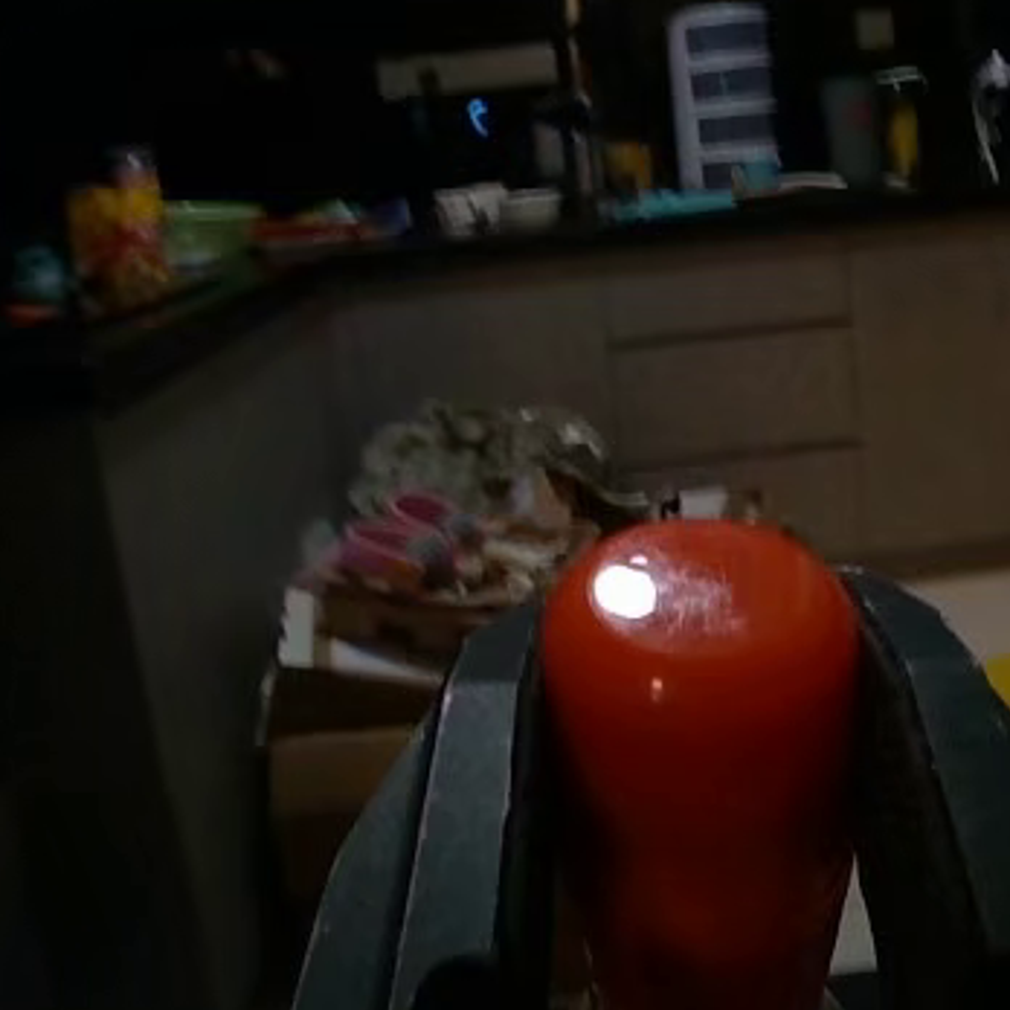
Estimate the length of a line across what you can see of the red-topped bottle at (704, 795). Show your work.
Actual size ≈ 2.1 cm
Edge pixels: (561, 795), (846, 795)
Size in the image = 846 − 561 = 285 px
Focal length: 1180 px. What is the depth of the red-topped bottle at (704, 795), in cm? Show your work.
Distance = focal length × actual size / size in the image = 1180 × 2.1 / 285 = 8.7 cm
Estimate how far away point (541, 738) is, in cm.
8.8
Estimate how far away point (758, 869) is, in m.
0.086
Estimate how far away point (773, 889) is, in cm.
8.8
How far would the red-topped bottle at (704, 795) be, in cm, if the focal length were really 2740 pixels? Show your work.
Distance = focal length × actual size / size in the image = 2740 × 2.1 / 285 = 20.2 cm
